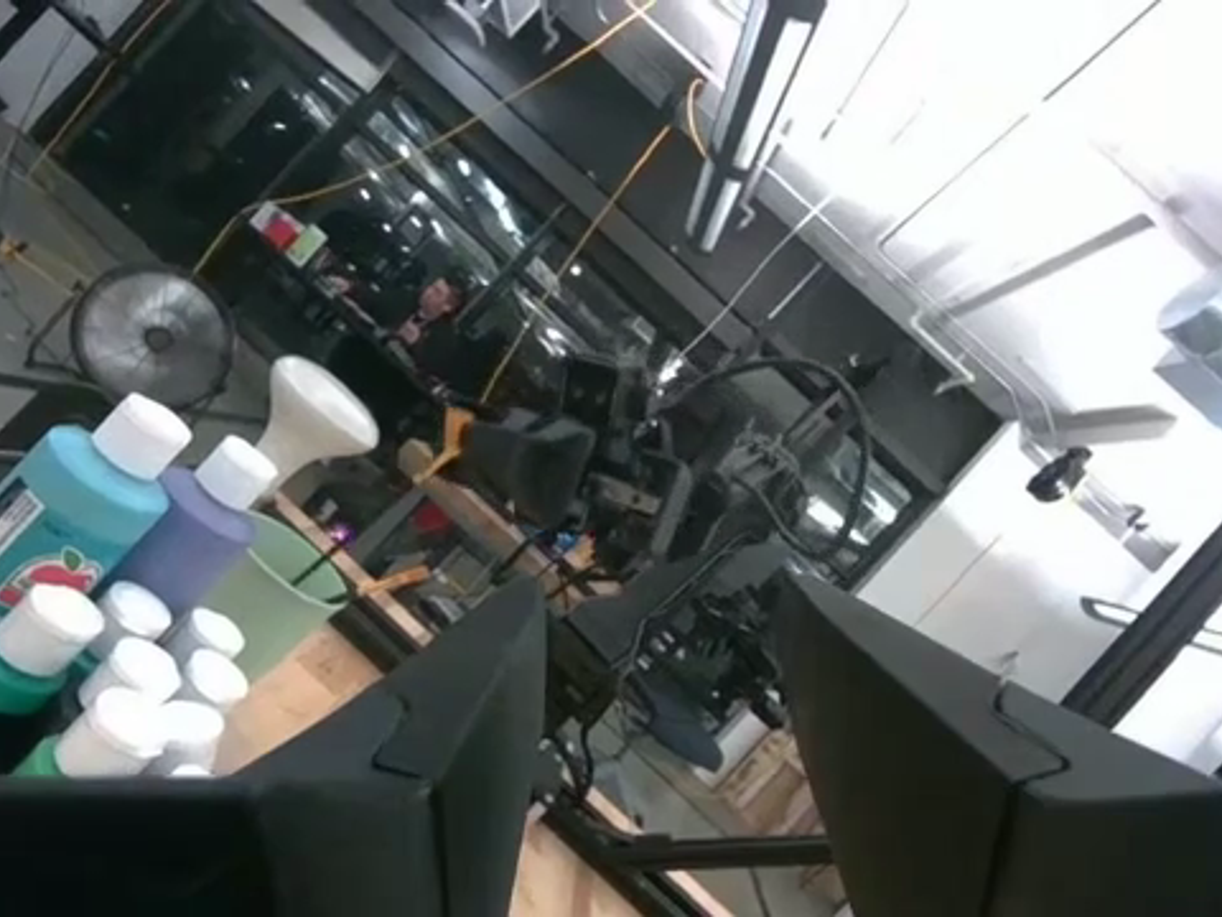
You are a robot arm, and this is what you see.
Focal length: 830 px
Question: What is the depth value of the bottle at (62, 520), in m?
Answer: 0.292

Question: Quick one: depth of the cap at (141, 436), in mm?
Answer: 307

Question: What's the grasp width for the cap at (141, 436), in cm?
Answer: 2.8

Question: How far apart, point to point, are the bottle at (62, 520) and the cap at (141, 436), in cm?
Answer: 4.0

